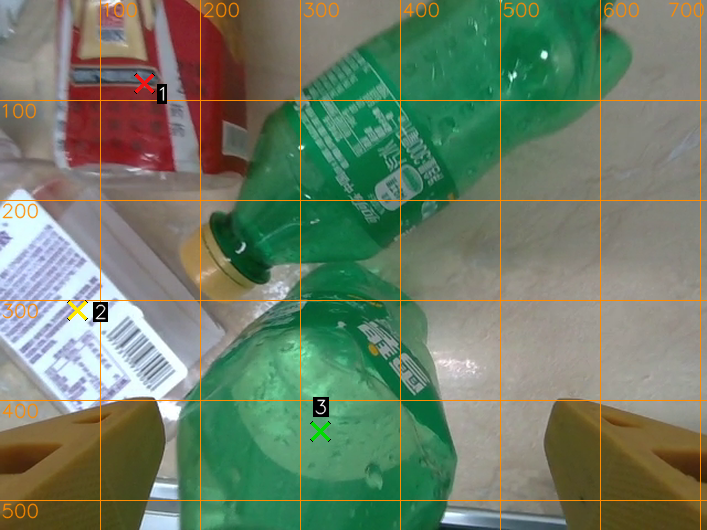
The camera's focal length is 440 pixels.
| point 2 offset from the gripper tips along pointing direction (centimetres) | 6.9 |
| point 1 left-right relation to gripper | left |
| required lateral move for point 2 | left |
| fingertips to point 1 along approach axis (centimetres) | 7.2 |
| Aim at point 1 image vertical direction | up |
